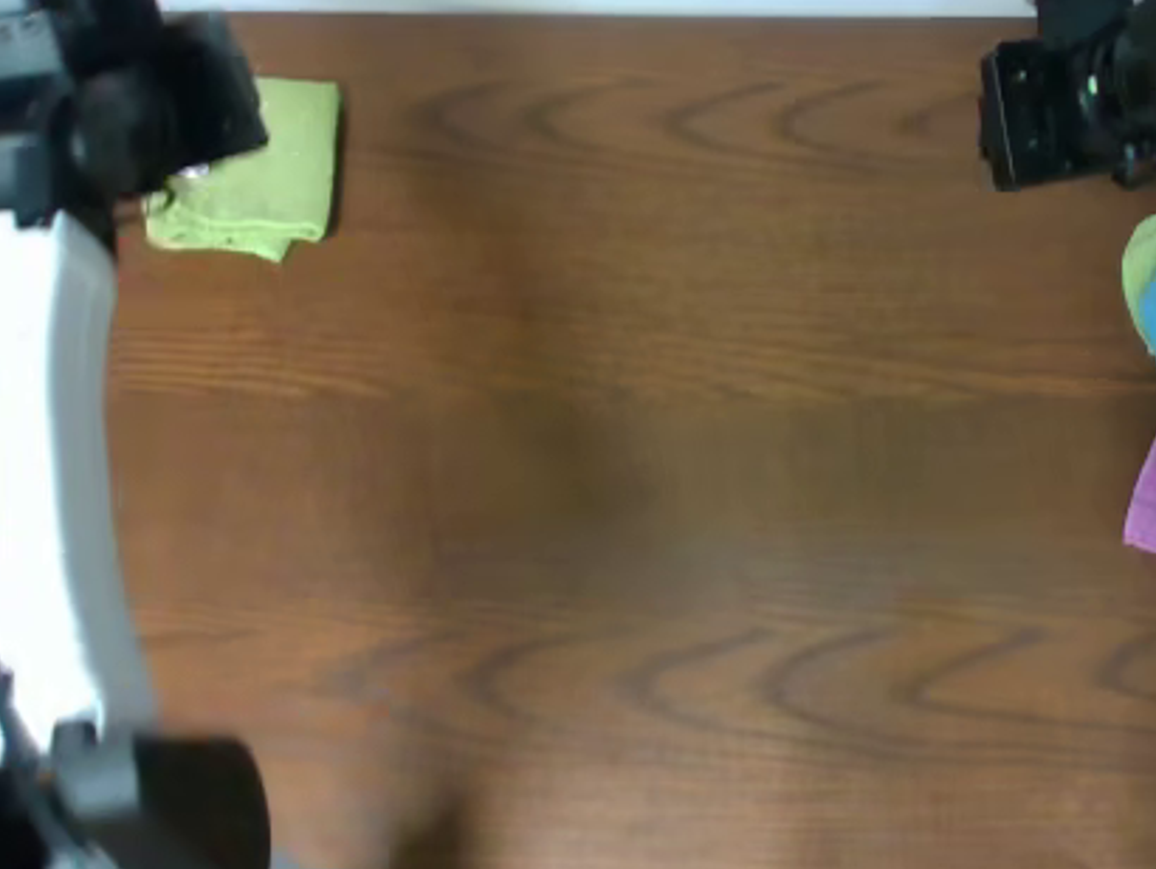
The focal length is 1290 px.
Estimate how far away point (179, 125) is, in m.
0.594
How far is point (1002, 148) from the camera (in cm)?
61.6
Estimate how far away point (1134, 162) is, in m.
0.639
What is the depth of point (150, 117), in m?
0.567
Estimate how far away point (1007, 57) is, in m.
0.612
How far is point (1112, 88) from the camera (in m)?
0.570
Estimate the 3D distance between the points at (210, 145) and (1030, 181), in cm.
40.0
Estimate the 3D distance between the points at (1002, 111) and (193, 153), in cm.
39.3
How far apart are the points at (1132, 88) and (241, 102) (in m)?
0.415
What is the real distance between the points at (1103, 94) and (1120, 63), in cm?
1.8
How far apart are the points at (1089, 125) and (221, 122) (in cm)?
41.3
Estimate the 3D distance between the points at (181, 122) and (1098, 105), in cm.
42.1
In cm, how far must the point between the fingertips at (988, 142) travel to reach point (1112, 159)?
10.3
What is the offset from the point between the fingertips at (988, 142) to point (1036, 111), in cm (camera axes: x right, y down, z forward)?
0.4, 1.1, -10.2
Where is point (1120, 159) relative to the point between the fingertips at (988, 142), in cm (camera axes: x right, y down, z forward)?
5.0, 3.0, -8.5
